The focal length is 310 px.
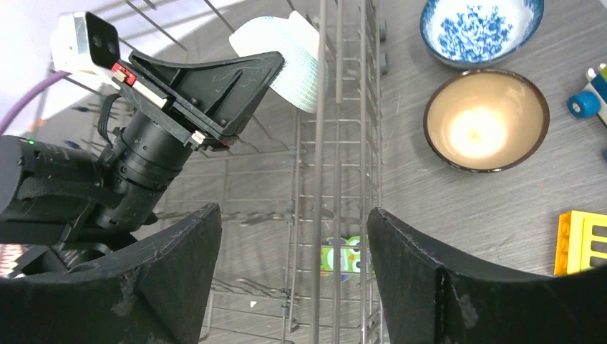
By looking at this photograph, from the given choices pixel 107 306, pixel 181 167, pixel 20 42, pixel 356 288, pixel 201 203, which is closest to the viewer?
pixel 107 306

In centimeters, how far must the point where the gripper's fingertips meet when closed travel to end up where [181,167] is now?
16.6

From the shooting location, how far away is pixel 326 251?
396mm

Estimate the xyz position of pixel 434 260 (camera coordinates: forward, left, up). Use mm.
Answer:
(82, -36, -22)

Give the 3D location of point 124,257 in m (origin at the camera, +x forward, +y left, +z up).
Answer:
(0.084, 0.048, -0.022)

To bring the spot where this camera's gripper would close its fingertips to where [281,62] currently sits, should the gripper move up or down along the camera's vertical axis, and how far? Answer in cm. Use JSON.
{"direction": "up", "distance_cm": 11.2}

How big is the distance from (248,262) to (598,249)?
387 millimetres

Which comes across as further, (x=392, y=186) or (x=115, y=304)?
(x=392, y=186)

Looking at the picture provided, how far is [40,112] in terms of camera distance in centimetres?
72.7

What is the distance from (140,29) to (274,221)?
46.7cm

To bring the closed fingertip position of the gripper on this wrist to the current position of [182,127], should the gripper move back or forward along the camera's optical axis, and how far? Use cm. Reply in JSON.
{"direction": "forward", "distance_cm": 8.6}

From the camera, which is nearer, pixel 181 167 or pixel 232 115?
pixel 232 115

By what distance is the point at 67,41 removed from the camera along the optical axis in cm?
24.2

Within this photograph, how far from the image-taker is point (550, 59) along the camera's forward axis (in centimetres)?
35.1

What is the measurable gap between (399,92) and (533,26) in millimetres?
151

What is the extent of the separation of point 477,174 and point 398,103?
5.17 inches

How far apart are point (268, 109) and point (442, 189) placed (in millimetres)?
278

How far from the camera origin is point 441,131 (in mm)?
351

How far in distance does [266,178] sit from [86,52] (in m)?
0.270

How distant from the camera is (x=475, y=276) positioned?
2.56 inches

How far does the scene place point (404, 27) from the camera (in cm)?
42.8

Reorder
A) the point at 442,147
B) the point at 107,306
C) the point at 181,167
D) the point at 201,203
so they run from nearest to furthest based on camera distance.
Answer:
the point at 107,306
the point at 181,167
the point at 442,147
the point at 201,203

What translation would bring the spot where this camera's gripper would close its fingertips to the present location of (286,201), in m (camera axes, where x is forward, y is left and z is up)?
(0.293, 0.016, -0.018)

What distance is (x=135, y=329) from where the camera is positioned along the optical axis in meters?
0.073

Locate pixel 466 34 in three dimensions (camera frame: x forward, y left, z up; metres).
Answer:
(0.382, -0.208, 0.177)

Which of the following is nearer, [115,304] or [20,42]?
[115,304]

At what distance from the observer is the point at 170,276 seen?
91mm
